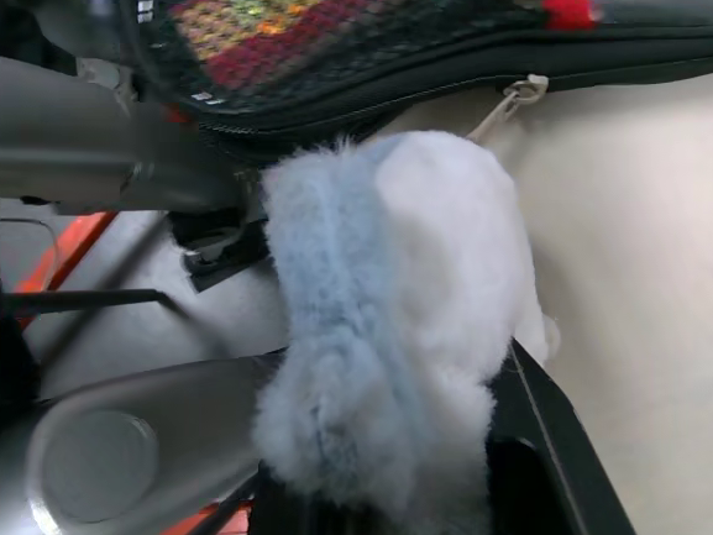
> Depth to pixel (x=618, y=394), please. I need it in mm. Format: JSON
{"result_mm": 142}
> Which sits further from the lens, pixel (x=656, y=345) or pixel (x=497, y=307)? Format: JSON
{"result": "pixel (x=656, y=345)"}
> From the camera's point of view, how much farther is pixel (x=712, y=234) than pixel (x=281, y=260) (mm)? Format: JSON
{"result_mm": 84}
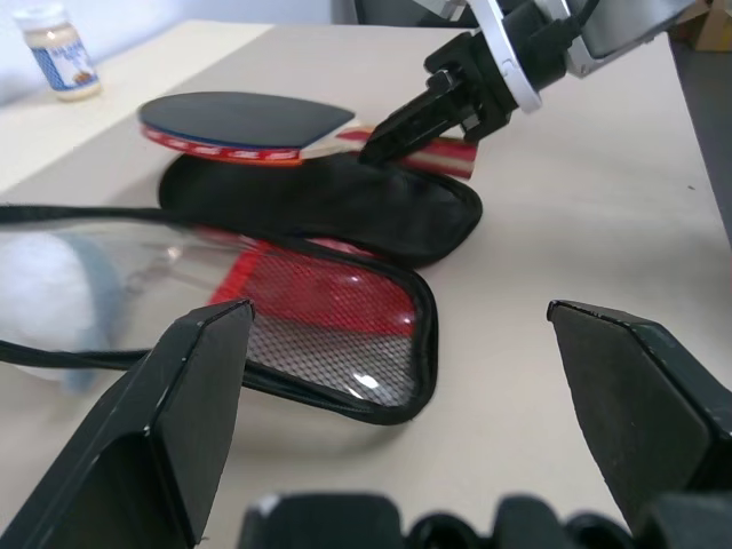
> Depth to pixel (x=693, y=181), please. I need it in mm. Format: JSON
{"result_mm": 334}
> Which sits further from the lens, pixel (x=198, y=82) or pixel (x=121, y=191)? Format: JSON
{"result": "pixel (x=198, y=82)"}
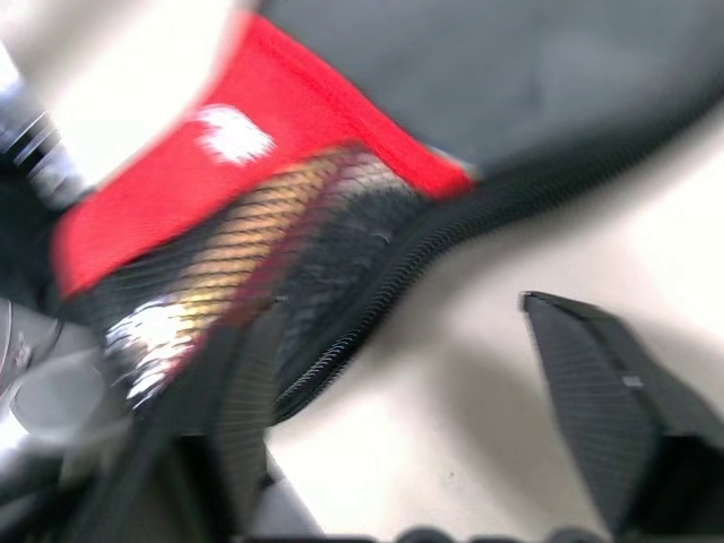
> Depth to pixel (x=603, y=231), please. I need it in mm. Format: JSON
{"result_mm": 126}
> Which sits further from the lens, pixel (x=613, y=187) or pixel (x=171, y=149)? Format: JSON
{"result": "pixel (x=171, y=149)"}
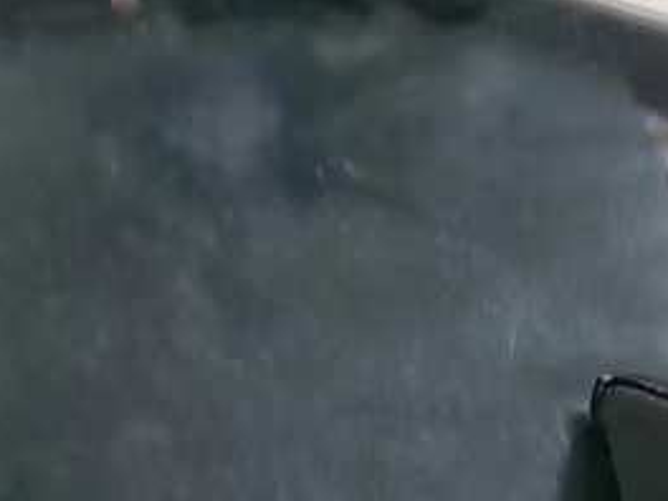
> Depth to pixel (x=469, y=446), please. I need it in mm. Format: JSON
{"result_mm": 106}
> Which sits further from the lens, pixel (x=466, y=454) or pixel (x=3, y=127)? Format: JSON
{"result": "pixel (x=3, y=127)"}
